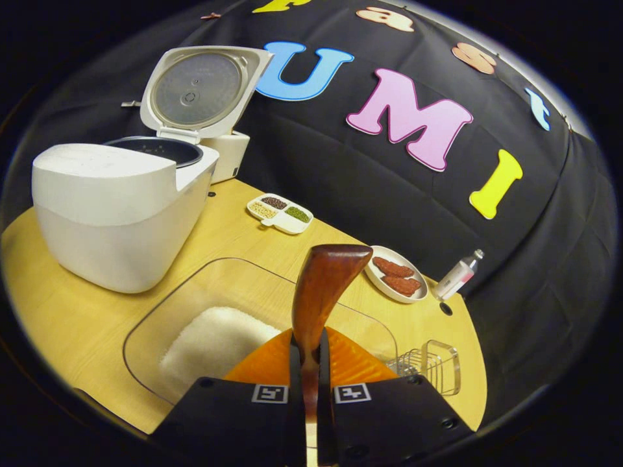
What's the distance to the spot at (291, 187) from the camera position?
Answer: Maybe 0.694 metres.
From where this photo was taken, how far away is the spot at (301, 163)?
Answer: Close to 0.648 metres.
distance the spot at (226, 381) and the spot at (428, 167)
Answer: About 0.720 metres.
Depth of the spot at (458, 123) from the viewer?
Answer: The depth is 0.459 metres.
What distance separates the spot at (226, 381) from the camera?
Answer: About 0.059 metres from the camera.
Checking: how far is the spot at (291, 187) from the spot at (239, 239)?
Answer: Around 0.371 metres.
the spot at (239, 239) vs the spot at (348, 99), which is further away
Answer: Looks like the spot at (348, 99).
